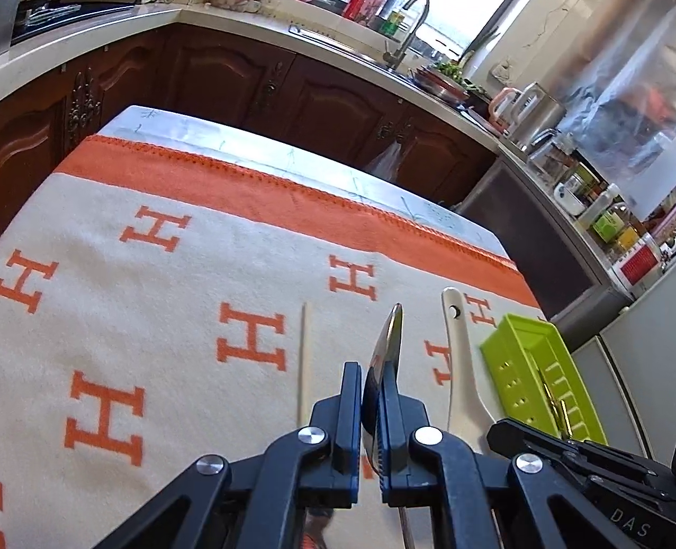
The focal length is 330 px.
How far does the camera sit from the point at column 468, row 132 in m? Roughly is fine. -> about 0.93 m
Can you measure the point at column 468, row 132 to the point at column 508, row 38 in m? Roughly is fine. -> about 0.76 m
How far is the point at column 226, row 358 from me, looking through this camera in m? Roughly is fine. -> about 0.19 m
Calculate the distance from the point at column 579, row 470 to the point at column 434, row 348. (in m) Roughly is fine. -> about 0.19 m
